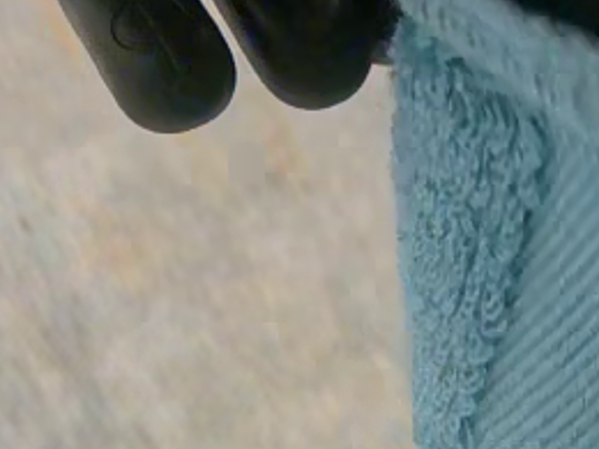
Input: Can you tell how far the spot at [146, 307] is from the camera, in cm? Just the number.
Output: 73.0
Input: Can you tell how far the spot at [362, 116] is from the camera, in cm? Just the number.
Output: 72.2
Input: Can you tell how far the spot at [12, 208] is from the camera, in cm? Just the number.
Output: 73.3
